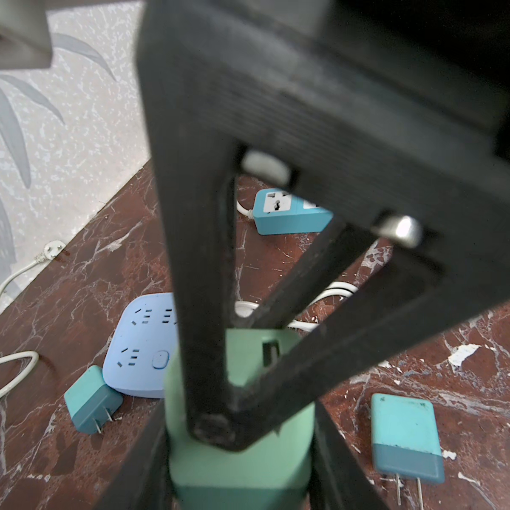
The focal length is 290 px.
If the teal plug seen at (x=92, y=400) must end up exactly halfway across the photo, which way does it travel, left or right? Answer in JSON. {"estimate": "right"}
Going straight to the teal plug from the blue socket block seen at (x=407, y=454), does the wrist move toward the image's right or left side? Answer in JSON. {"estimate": "left"}
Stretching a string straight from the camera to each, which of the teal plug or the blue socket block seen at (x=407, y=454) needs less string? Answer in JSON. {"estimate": "the blue socket block"}
